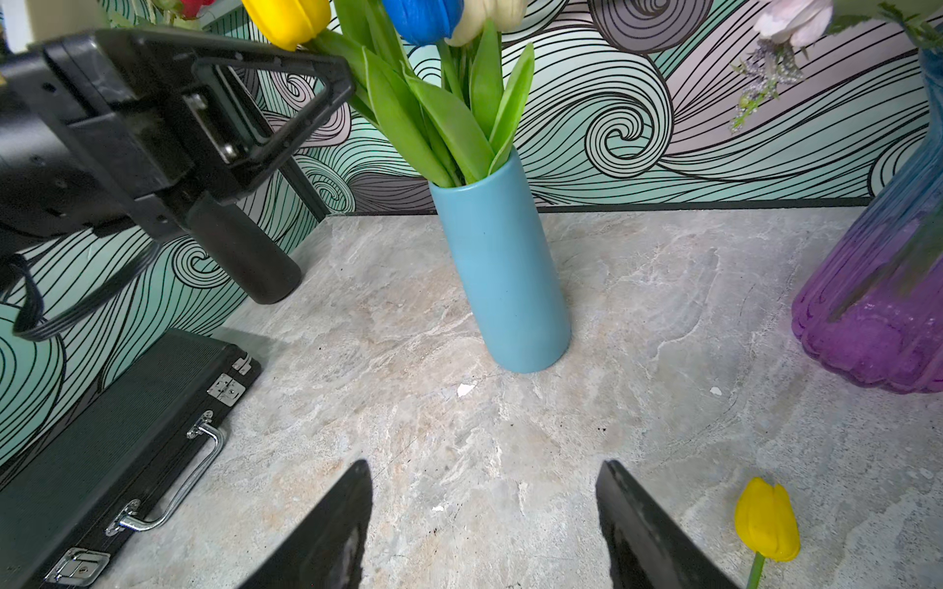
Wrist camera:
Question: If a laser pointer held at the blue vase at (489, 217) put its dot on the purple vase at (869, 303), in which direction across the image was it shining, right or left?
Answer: right

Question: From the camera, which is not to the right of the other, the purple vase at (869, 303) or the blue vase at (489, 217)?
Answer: the blue vase

